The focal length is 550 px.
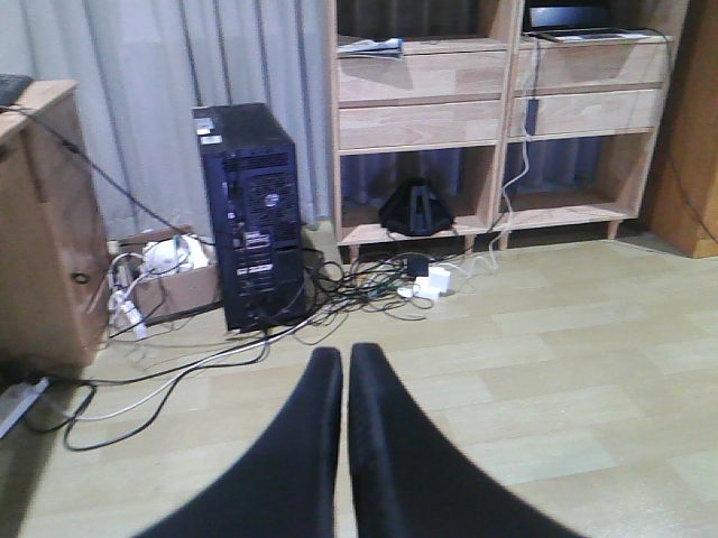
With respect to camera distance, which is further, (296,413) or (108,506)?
(108,506)

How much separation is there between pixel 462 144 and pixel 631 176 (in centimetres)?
74.7

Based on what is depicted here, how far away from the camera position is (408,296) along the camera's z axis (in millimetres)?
1857

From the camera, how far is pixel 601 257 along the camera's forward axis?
2.091 meters

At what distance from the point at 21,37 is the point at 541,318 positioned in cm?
191.9

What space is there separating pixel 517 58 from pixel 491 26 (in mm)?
182

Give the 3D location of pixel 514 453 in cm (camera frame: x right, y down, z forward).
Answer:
(38.4, 47.6, 127.5)

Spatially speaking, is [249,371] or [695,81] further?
[695,81]

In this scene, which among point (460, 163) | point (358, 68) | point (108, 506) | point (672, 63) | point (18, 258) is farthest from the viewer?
point (460, 163)

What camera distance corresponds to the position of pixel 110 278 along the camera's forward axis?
1.780 meters

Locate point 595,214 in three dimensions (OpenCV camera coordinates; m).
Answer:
(0.963, -0.118, 2.156)

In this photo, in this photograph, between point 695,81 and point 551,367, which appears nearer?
point 551,367

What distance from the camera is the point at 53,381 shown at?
1.527 meters

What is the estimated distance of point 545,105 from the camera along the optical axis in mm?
1882

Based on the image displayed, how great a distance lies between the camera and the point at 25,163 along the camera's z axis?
1.289 metres

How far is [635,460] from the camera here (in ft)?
4.102

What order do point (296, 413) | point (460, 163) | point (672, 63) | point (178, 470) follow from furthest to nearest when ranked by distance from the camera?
1. point (460, 163)
2. point (672, 63)
3. point (178, 470)
4. point (296, 413)

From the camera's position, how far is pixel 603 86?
1.888m

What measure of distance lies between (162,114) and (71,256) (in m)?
0.764

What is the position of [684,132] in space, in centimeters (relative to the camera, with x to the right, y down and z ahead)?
(122.5, -40.7, 202.1)

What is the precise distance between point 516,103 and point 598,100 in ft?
0.968

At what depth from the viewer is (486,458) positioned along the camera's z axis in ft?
4.146

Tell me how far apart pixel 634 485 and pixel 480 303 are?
736 millimetres
